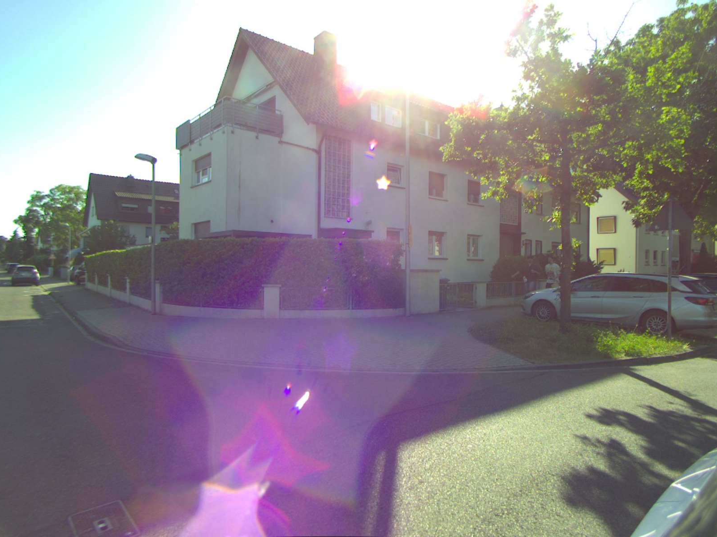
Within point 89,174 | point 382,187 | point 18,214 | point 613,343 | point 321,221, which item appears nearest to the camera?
point 613,343

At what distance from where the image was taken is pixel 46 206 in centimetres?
6188

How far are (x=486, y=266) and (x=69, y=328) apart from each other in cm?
1988

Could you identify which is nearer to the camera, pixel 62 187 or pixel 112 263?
pixel 112 263

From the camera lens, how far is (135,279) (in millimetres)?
15726

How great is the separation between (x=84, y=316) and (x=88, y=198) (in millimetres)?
50404

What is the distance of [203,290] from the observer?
12131 mm

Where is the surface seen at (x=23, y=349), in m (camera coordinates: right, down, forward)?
(-6.15, 1.43, 7.78)

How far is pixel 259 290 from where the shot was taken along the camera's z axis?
11682 mm

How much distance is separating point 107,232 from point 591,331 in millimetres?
46741

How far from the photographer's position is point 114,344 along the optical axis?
8.60 m

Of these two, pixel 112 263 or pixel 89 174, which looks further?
pixel 89 174

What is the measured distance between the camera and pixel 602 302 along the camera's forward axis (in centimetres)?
1193

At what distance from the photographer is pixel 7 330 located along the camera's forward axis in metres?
9.79

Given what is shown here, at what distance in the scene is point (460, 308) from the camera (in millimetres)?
14683

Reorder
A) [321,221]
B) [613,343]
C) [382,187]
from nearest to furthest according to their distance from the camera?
1. [613,343]
2. [321,221]
3. [382,187]

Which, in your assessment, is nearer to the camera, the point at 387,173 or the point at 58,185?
the point at 387,173

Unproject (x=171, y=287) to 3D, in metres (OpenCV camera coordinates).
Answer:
(-5.50, 0.52, 12.73)

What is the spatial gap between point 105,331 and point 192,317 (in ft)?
8.20

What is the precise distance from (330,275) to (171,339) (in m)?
4.46

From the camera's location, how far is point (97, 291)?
22.3 m

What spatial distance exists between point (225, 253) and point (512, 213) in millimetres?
19793

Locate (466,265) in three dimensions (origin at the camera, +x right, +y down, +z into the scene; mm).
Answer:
(5536, -161, 23350)
